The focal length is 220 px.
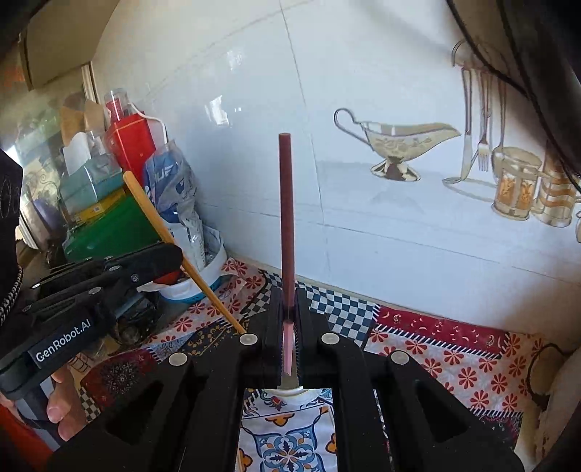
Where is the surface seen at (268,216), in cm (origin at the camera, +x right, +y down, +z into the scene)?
(-2.7, -4.0, 37.6)

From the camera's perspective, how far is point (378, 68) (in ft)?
0.501

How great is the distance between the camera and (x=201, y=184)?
17.18 inches

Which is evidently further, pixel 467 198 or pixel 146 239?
pixel 146 239

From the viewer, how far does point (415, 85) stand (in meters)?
0.144

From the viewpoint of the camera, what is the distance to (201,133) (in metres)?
0.345

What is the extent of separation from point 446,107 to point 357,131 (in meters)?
0.101

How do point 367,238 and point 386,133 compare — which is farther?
point 367,238

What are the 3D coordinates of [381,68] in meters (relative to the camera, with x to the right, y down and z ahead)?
(0.093, -0.163, 0.151)

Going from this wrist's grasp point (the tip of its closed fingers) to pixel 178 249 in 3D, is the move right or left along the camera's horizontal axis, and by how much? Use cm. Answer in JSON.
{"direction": "left", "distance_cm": 7.0}

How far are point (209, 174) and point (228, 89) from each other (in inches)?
7.06

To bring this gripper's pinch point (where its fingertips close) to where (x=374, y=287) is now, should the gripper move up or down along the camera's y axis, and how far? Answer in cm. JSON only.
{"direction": "down", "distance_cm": 3.8}

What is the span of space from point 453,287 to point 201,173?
0.478m

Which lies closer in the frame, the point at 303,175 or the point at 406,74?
the point at 406,74

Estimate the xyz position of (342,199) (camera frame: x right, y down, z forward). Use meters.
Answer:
(0.074, -0.052, 0.274)

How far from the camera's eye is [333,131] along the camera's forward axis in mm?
226

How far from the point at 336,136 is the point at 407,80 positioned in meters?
0.105

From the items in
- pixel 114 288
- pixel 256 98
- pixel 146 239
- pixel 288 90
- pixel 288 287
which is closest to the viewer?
pixel 114 288

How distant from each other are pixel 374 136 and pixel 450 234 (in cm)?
14.1

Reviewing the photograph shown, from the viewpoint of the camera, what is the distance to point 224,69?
0.783 ft

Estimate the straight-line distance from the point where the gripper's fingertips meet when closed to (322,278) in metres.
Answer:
0.274

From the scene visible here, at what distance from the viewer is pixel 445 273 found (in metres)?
0.238

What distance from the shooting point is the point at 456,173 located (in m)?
0.168

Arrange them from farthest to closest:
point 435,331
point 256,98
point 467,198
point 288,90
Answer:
point 435,331, point 256,98, point 288,90, point 467,198

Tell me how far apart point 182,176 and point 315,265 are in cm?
28.2

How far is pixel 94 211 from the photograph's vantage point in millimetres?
410

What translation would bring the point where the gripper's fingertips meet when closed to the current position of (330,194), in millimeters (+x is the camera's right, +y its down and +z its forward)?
(59, -95, 151)
